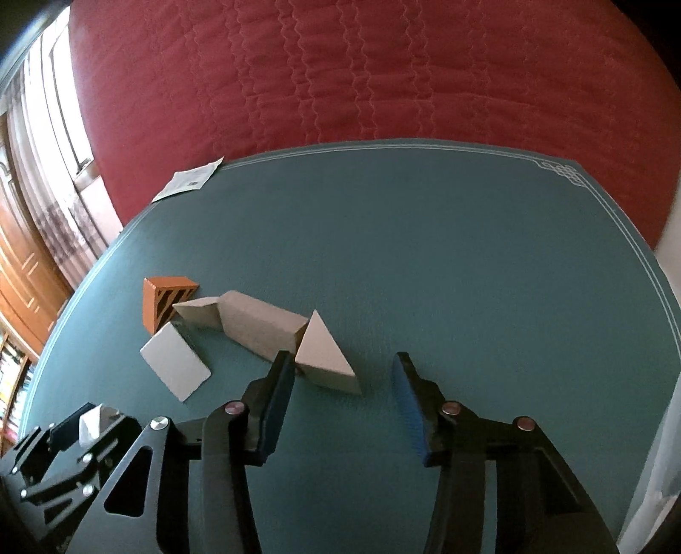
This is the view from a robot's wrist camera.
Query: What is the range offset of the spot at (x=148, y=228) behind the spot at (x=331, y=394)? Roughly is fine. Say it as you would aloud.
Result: Nineteen centimetres
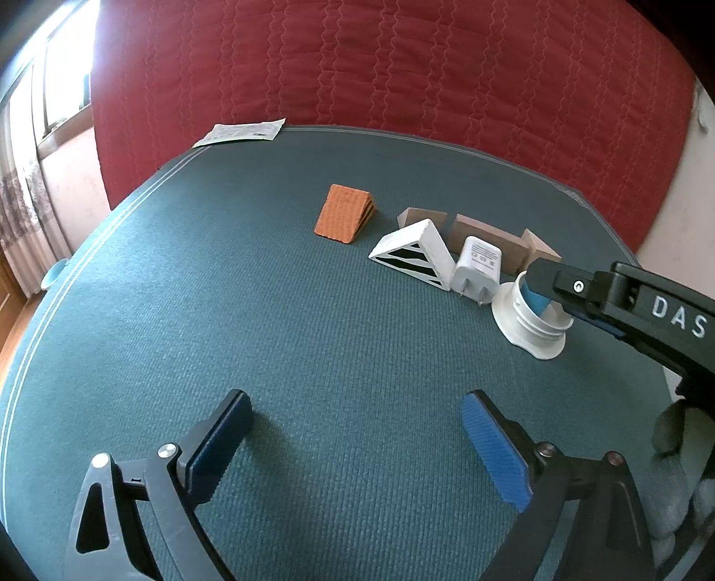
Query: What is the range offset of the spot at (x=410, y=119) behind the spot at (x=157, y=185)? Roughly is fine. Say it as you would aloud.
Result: Seventeen centimetres
